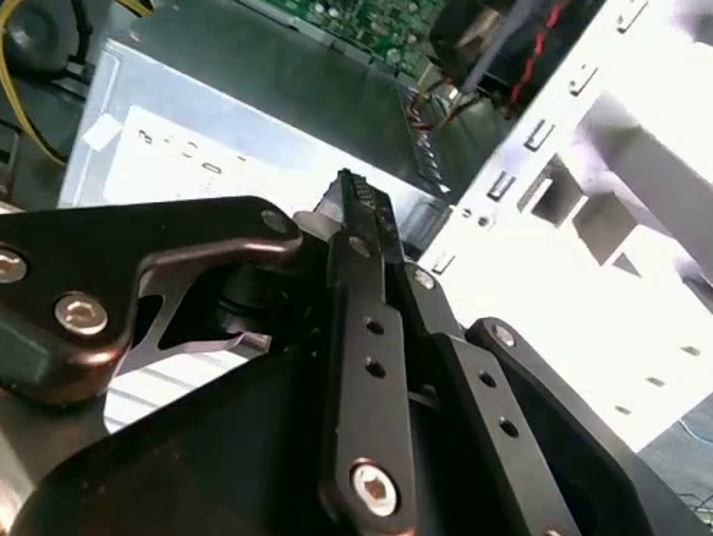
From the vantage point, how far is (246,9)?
12.37 inches

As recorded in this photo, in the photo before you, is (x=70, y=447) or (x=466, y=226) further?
(x=466, y=226)

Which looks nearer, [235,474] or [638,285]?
[235,474]

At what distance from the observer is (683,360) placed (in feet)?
1.61

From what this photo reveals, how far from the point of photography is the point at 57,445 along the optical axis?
2.67 inches

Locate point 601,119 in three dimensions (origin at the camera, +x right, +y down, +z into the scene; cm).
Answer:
(15.3, -9.4, 36.6)

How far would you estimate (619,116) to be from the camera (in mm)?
365

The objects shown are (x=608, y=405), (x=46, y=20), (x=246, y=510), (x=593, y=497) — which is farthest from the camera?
(x=608, y=405)

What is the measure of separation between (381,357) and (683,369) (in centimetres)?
49.2

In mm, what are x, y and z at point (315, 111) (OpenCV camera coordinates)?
(-17, -64, 234)

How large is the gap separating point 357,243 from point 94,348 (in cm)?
6.8

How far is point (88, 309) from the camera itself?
7.3 centimetres

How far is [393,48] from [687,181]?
6.94 inches

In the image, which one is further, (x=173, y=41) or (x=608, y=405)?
(x=608, y=405)

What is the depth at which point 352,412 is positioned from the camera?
0.247 ft

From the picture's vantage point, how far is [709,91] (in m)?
0.36

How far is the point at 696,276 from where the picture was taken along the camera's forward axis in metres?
0.43

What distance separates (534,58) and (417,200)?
6.6 centimetres

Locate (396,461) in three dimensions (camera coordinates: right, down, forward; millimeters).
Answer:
(5, 24, 72)

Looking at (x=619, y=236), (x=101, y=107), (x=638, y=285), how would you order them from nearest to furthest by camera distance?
(x=101, y=107)
(x=619, y=236)
(x=638, y=285)

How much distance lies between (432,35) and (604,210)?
7.70 inches

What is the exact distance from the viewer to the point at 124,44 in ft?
0.63

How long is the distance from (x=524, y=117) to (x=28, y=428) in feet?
0.57
